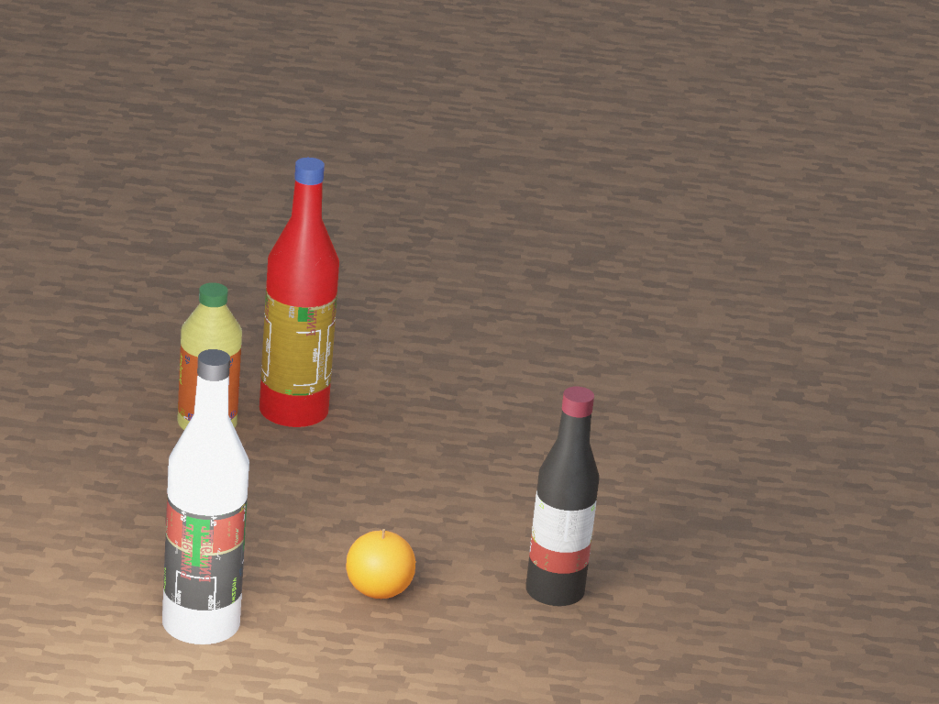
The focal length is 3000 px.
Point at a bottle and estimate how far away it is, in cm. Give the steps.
Location: (300, 310)
Endpoints: (266, 289), (337, 294)
Size in the image = sqrt((337 - 266)^2 + (294 - 289)^2) = 71 px
Real size: about 7.5 cm
Depth = focal length * real size / size in the image = 3000 * 7.5 / 71 = 316.9 cm
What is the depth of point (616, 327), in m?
3.499
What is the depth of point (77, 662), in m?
2.860
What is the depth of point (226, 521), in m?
2.836
